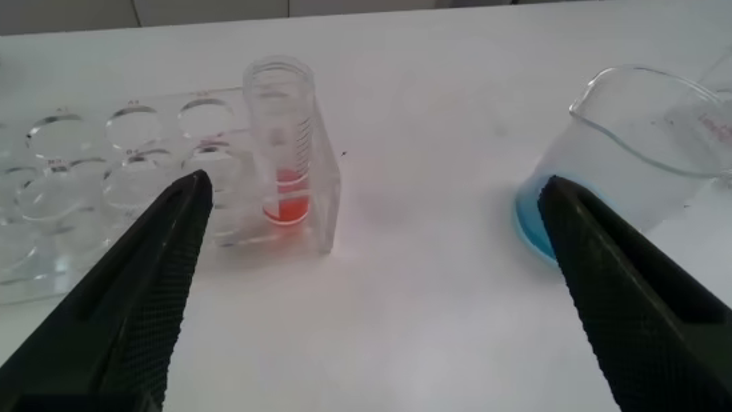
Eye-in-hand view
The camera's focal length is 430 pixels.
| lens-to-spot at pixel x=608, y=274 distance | 9.3 centimetres |
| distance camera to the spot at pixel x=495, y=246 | 28.9 centimetres |
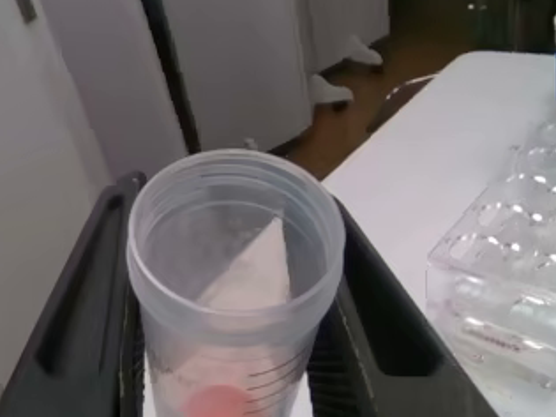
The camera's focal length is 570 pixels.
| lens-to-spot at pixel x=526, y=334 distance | 36.9 centimetres |
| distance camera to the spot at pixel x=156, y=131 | 114.3 centimetres |
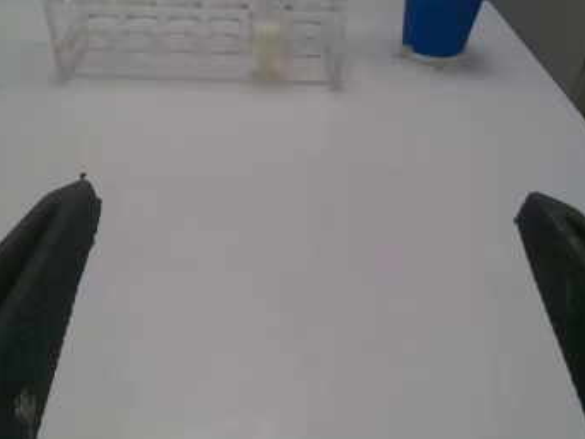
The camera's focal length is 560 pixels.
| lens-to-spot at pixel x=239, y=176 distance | 37.2 centimetres |
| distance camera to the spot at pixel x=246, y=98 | 45.4 centimetres |
